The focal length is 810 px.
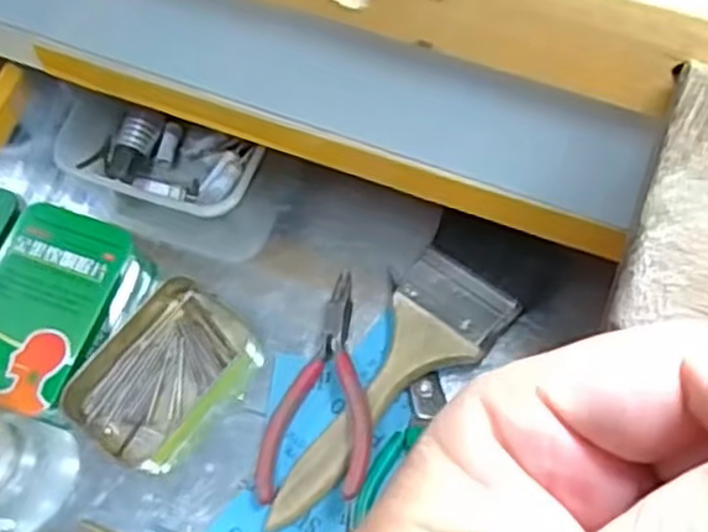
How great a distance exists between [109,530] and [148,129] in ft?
0.727

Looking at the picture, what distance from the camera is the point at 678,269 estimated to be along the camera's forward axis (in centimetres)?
19.6

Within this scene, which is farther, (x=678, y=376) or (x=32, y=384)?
(x=32, y=384)

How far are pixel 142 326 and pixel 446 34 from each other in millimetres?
266

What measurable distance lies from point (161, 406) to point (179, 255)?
0.287 ft

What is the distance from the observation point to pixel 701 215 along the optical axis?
0.652 ft

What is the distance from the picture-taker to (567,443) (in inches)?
5.65

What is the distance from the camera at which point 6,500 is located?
1.430 feet

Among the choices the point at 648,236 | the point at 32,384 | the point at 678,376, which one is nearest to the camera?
the point at 678,376

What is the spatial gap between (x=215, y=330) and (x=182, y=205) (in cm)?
7.8

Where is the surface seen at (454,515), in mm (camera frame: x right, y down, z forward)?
(18, 45, 145)

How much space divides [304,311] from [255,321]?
2.8cm

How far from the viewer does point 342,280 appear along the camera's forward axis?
1.481 feet

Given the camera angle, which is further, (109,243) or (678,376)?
(109,243)

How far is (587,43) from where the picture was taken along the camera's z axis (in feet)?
0.771

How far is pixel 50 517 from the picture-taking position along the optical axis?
0.469m

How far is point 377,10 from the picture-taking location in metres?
0.255

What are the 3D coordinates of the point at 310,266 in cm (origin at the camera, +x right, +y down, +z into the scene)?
(-2.4, 0.0, 46.4)

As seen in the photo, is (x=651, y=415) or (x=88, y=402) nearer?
(x=651, y=415)

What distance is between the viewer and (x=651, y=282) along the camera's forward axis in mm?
196

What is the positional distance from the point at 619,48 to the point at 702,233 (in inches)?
2.55

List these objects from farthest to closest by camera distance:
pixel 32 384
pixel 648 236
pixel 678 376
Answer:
pixel 32 384 → pixel 648 236 → pixel 678 376

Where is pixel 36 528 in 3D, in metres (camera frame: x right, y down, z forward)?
(-0.176, 0.146, 0.462)
